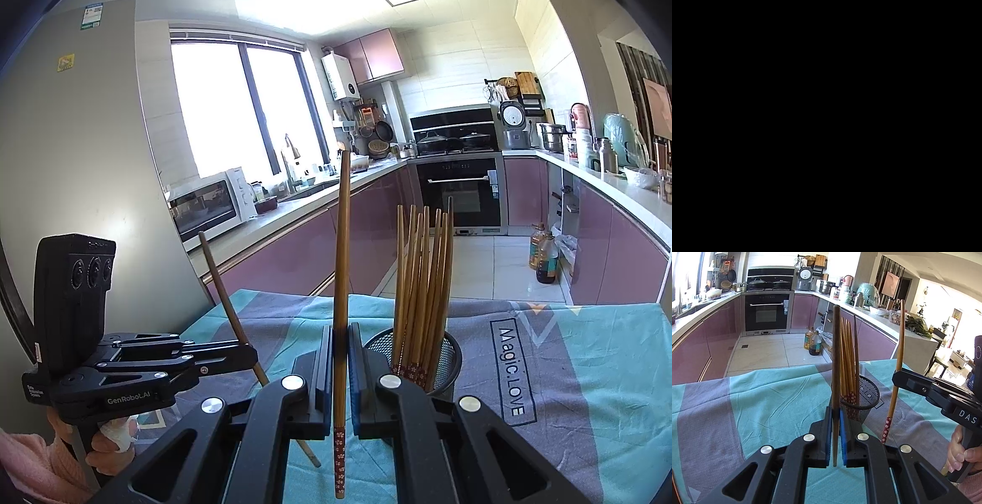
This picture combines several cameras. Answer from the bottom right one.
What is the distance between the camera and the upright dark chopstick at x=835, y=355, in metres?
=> ~0.107 metres
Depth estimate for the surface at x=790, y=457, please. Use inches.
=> ~2.5 inches
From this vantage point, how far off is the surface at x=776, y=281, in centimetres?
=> ~185.9 centimetres
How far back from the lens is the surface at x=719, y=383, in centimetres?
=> ~29.7 centimetres
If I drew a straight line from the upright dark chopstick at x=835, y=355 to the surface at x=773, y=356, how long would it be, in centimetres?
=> ~179.3 centimetres
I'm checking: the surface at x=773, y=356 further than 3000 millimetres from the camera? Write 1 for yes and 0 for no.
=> 0
